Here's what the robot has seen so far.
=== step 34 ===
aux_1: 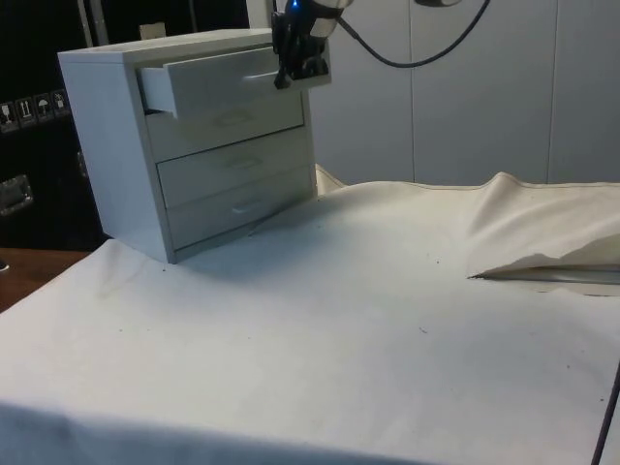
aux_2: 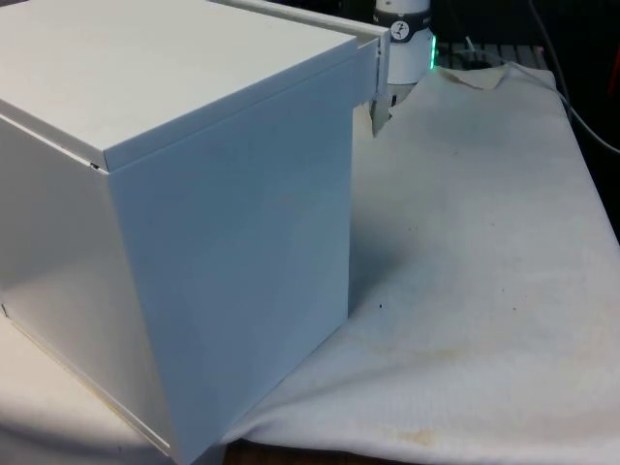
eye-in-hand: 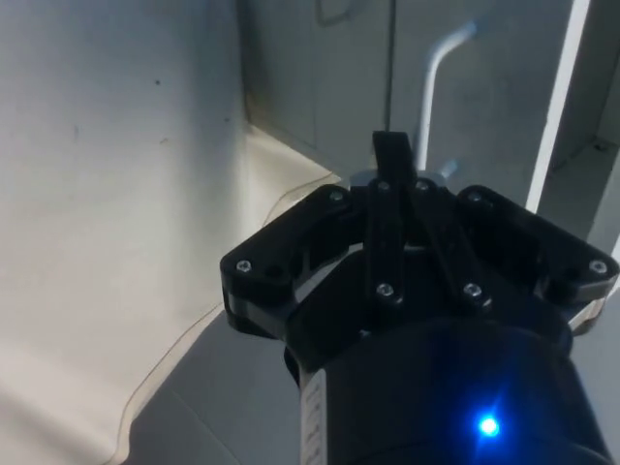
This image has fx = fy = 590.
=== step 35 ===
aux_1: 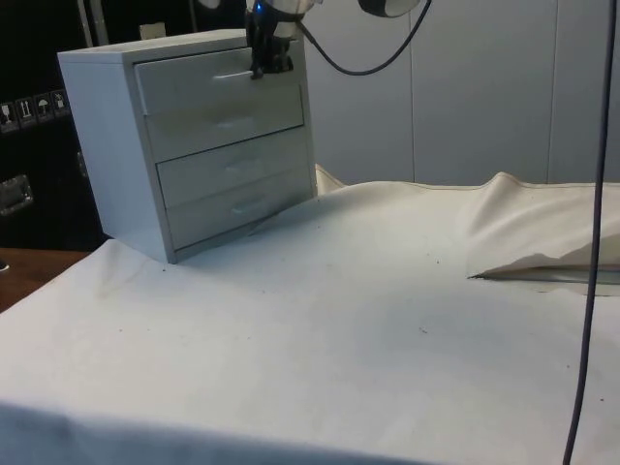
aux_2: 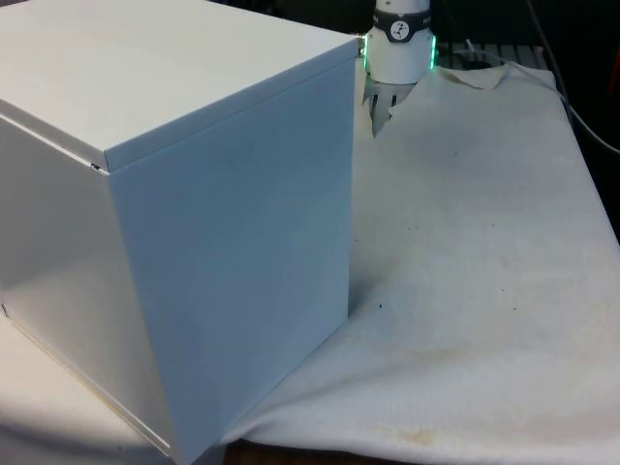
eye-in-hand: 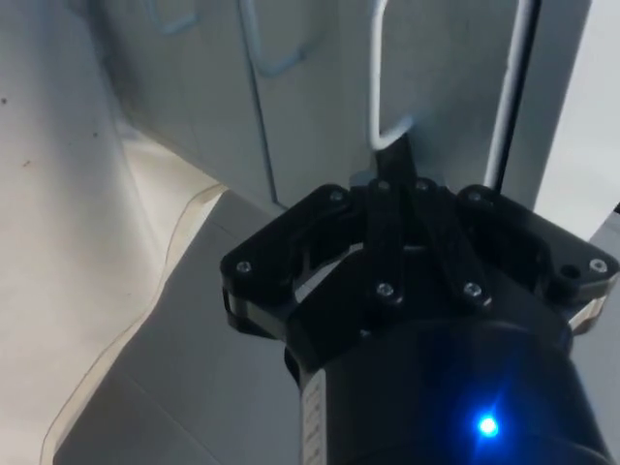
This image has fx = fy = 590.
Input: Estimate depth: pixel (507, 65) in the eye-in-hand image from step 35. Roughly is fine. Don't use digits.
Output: twenty centimetres
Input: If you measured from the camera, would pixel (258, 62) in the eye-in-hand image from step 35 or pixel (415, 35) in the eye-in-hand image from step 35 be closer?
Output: pixel (415, 35) in the eye-in-hand image from step 35
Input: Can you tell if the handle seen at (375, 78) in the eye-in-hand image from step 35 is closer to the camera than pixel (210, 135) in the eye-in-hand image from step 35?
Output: yes
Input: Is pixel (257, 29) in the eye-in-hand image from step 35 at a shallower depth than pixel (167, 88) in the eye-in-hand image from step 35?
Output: yes
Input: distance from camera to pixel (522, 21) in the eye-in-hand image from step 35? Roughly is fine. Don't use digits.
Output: nineteen centimetres
